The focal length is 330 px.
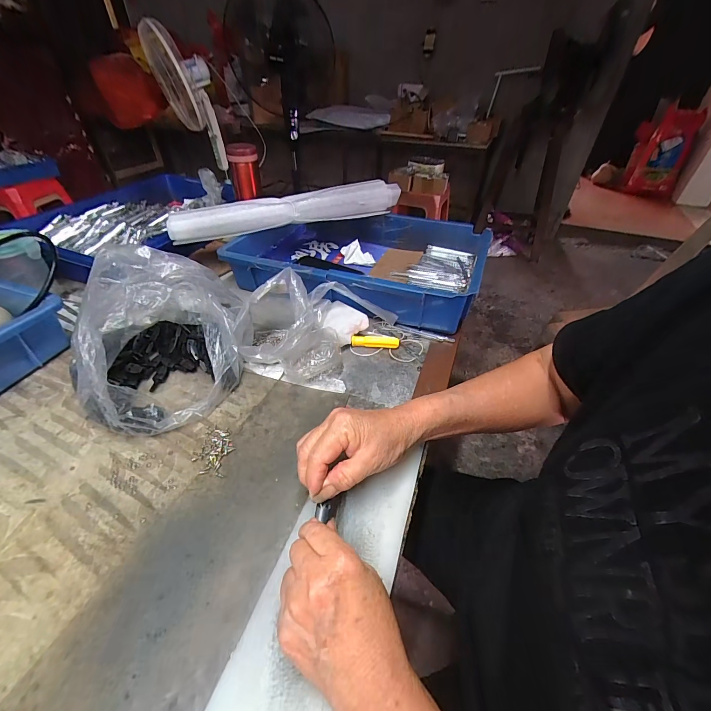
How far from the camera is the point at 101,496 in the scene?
0.321 meters

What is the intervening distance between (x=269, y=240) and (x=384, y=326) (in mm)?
304

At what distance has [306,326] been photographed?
45.1cm

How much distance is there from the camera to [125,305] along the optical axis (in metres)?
0.396

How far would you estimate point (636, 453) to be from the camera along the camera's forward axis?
198 millimetres

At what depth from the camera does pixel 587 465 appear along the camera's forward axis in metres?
0.225

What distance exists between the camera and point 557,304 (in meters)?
1.553

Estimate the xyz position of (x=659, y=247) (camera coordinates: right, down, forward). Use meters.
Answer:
(1.620, -0.576, 1.767)

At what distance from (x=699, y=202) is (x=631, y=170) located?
41.3 cm

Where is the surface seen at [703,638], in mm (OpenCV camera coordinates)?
(146, 118, 139)

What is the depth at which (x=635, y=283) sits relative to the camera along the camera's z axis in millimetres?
1683

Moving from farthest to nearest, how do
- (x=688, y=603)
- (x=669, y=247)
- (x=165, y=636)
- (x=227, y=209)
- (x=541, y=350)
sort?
(x=669, y=247)
(x=227, y=209)
(x=541, y=350)
(x=165, y=636)
(x=688, y=603)

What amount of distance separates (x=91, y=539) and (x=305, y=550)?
20.6 cm

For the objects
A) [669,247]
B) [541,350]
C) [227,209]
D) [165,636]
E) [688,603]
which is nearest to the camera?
[688,603]

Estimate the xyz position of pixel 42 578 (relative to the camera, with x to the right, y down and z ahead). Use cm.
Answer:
(-25.5, 18.2, 27.0)

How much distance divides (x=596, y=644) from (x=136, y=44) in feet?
8.225

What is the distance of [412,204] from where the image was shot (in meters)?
1.492

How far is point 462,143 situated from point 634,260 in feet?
3.686

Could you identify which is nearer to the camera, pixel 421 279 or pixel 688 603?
pixel 688 603

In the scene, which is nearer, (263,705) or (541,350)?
(263,705)

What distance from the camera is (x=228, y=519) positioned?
30.9 centimetres

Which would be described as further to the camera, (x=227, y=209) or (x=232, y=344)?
(x=227, y=209)

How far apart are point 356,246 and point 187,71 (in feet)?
3.988
